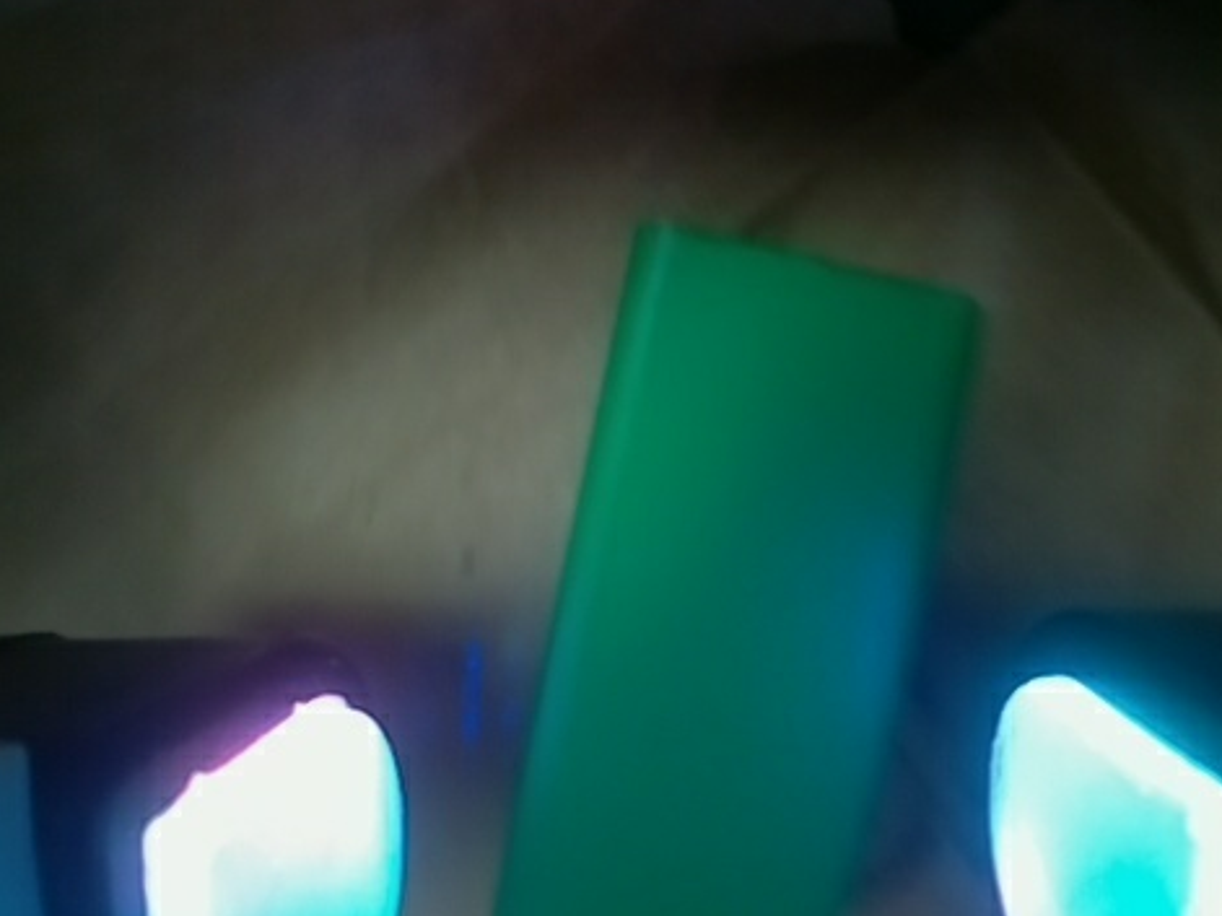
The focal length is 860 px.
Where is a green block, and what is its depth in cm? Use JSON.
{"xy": [784, 393], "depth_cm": 7.7}
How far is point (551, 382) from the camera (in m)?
0.09
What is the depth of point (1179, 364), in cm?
9.0
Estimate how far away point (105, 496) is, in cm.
9.0
